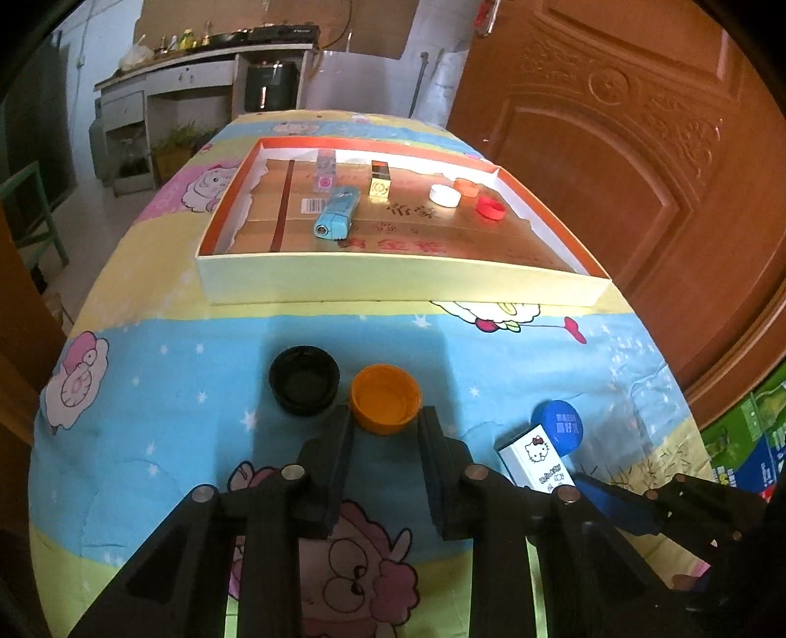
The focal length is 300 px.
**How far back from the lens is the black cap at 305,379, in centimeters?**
Close to 12.8 cm.

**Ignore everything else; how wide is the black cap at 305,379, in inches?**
Around 1.2 in across.

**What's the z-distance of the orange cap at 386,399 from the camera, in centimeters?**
It's 12.7 cm away.

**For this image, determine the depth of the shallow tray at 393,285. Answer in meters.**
Roughly 0.166 m.

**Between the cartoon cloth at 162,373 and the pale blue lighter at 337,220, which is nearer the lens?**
The cartoon cloth is closer to the camera.

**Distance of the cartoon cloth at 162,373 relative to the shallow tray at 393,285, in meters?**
~0.131 m

